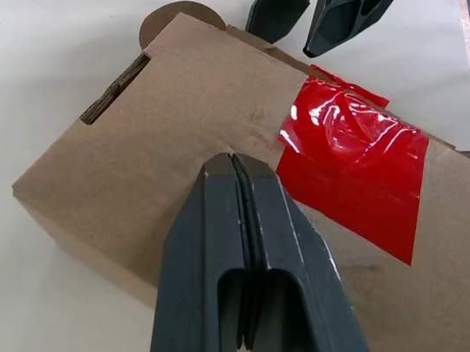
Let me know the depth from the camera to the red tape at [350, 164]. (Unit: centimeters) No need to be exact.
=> 11 cm
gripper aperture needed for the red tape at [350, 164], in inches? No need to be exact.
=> 2 in
